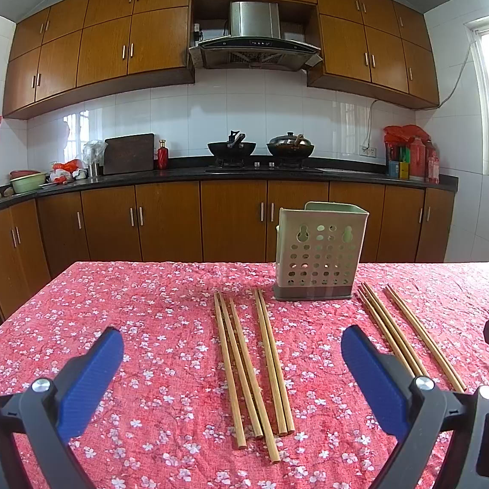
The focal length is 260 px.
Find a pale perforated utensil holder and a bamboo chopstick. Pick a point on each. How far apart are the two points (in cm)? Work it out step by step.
Pale perforated utensil holder: pixel (319, 237), depth ≈ 36.0 cm
Bamboo chopstick: pixel (219, 318), depth ≈ 34.9 cm
Offset in the image plane ≈ 17.9 cm
Depth offset = 36.0 − 34.9 = 1.1 cm
Distance = √(offset in the image plane² + depth offset²) = √(17.9² + 1.1²) = 17.9 cm
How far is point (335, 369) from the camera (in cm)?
25.4
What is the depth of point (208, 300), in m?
0.402
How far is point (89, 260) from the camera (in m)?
1.538
